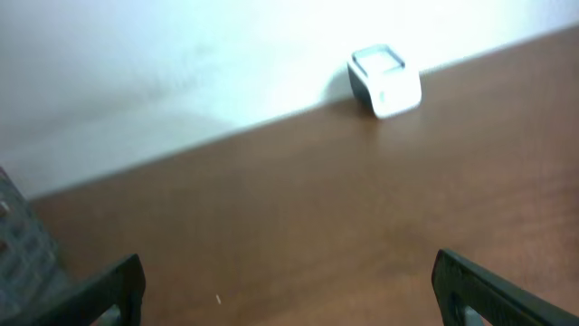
In this wrist-cam shot, is the scanner on the left or the right side of the fingers? Answer in JSON.
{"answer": "right"}

What's the z-distance of the scanner from the camera (centimetres)? Answer in JSON.
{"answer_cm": 47.8}

